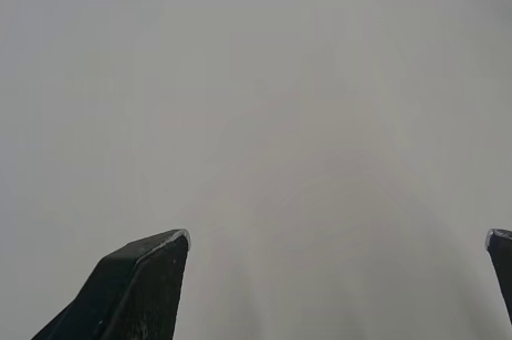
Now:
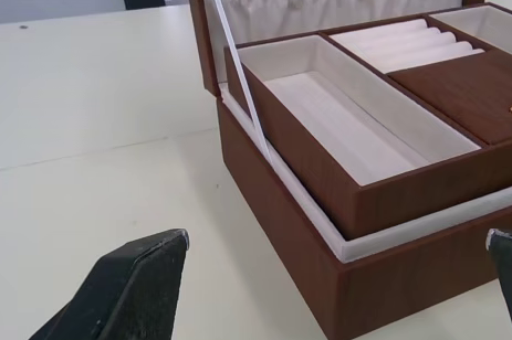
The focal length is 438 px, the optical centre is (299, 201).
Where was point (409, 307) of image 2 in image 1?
out of view
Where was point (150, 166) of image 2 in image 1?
out of view
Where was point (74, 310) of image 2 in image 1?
on the gripper
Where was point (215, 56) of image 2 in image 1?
out of view
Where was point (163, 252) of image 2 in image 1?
on the gripper
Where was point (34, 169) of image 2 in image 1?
out of view
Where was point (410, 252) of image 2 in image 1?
out of view
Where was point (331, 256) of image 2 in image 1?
out of view
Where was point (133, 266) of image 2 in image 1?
on the gripper
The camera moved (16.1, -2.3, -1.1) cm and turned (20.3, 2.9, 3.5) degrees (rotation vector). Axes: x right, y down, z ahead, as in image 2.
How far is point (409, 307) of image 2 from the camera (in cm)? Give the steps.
Same point in image 1: out of view, so can't triangulate
Estimated depth ≈ 19.7 cm
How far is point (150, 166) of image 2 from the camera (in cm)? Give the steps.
Same point in image 1: out of view, so can't triangulate
Estimated depth ≈ 31.1 cm
